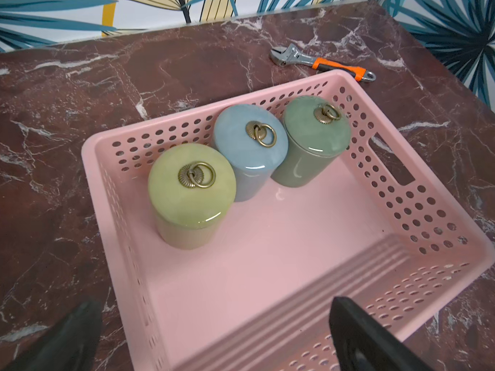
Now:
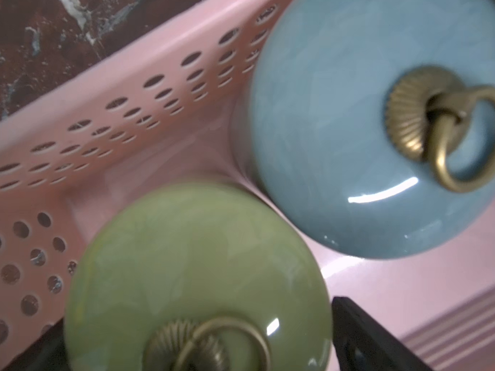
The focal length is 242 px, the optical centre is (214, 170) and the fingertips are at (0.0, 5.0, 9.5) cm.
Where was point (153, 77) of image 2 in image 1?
[171, 126]
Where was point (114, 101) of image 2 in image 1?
[158, 130]
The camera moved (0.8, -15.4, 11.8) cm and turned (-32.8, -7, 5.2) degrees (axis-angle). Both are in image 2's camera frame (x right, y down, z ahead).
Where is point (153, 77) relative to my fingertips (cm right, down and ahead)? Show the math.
Match in image 1: (171, 126)
Lens distortion: small
Without the rotation = (171, 126) rotated by (32.8, 7, -5.2) degrees = (180, -49)
Disparity in y = -49 - 77 = -126 px
Pixels from centre = -49 - 170 = -219 px
Depth = (focal length * move down - pixels from centre * move ahead) / disparity = (242 * (-15.4) - (-219) * 11.8) / (-126) = (-3726.8 - (-2584.2)) / (-126) = -1142.6 / (-126) = 9.1 cm
Right of the camera ≈ -2.3 cm
Down from the camera ≈ -3.3 cm
From the fingertips = (right, down, depth) - fingertips = (-2.3, -3.3, 9.1) - (0.0, 5.0, 9.5) = (-2.3, -8.3, -0.4) cm
Would the fingertips close on that exact spot? no
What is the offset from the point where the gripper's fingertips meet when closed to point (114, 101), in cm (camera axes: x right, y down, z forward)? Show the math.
Match in image 1: (158, 130)
Lens distortion: small
Without the rotation = (158, 130) rotated by (32.8, 7, -5.2) degrees = (165, -39)
Disparity in y = -39 - 101 = -140 px
Pixels from centre = -39 - 170 = -209 px
Depth = (focal length * move down - pixels from centre * move ahead) / disparity = (242 * (-15.4) - (-209) * 11.8) / (-140) = (-3726.8 - (-2466.2)) / (-140) = -1260.6 / (-140) = 9.0 cm
Right of the camera ≈ -3.7 cm
Down from the camera ≈ -2.4 cm
From the fingertips = (right, down, depth) - fingertips = (-3.7, -2.4, 9.0) - (0.0, 5.0, 9.5) = (-3.7, -7.4, -0.5) cm
Would the fingertips close on that exact spot? no
